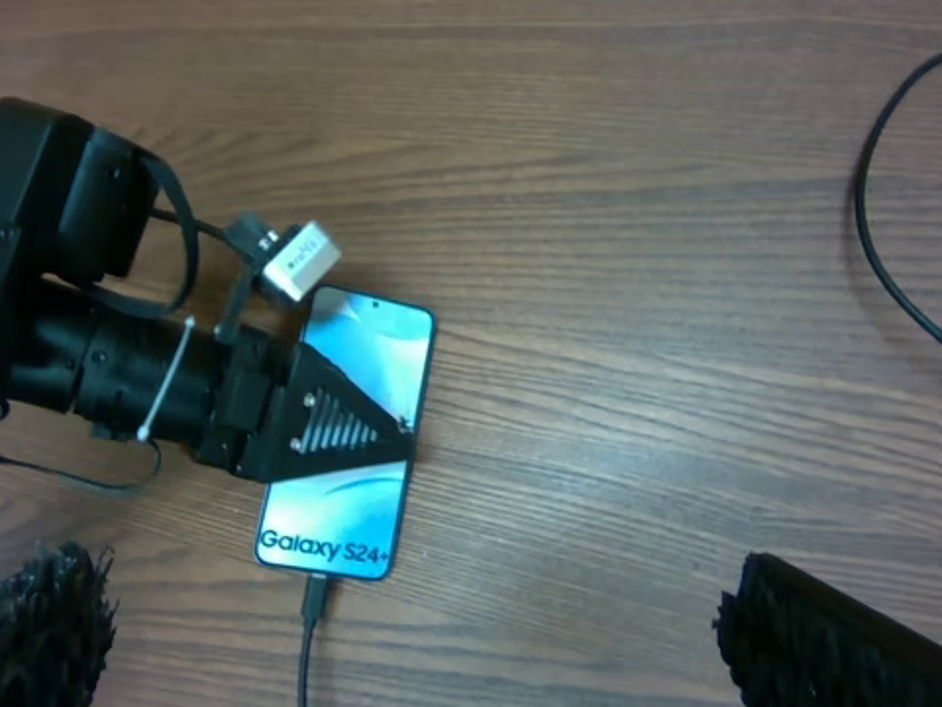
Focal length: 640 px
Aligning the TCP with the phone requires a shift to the left.
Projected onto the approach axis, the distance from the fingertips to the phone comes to 20.8 cm.
